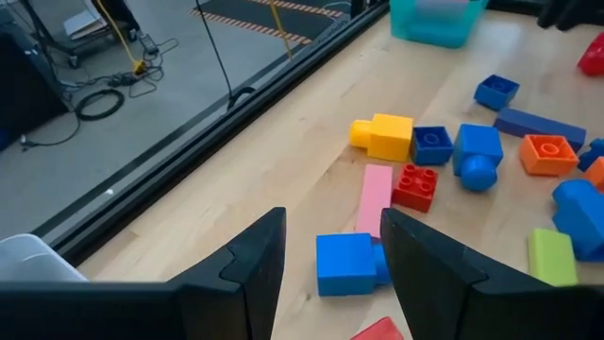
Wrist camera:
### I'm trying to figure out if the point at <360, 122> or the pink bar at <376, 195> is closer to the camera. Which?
The pink bar at <376, 195>.

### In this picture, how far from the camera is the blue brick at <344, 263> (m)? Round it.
0.20 m.

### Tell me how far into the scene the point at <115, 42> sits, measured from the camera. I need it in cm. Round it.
254 cm.

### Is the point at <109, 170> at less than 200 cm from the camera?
Yep.

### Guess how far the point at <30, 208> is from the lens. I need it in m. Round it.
1.39 m.

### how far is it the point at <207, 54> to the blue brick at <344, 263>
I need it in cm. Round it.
245 cm.

